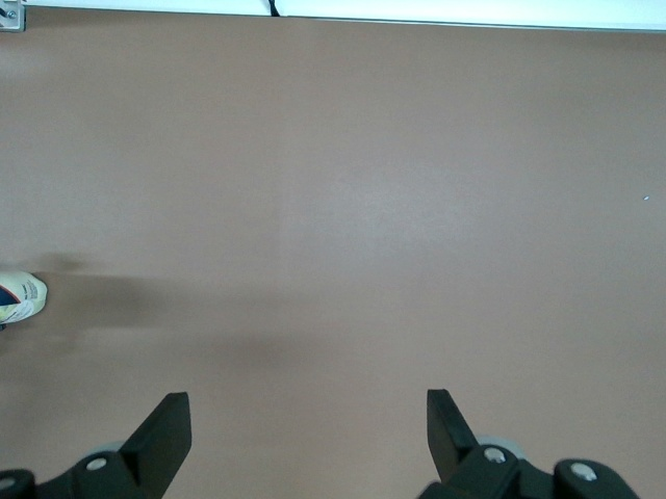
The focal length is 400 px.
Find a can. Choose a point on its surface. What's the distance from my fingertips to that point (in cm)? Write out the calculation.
Where the fingertips would meet: pixel (309, 397), depth ≈ 16.4 cm
Can: pixel (21, 295), depth ≈ 55.4 cm
Ahead = object depth - fingertip depth = 55.4 - 16.4 = 39.0 cm
Right of the fingertips ≈ -42.6 cm
Down from the fingertips ≈ 0.2 cm
Total distance = √(ahead² + right² + down²) = √(39.0² + (-42.6)² + 0.2²) = 57.8 cm
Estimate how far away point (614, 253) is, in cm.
64.6
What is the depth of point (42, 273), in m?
0.62
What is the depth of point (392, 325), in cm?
63.8
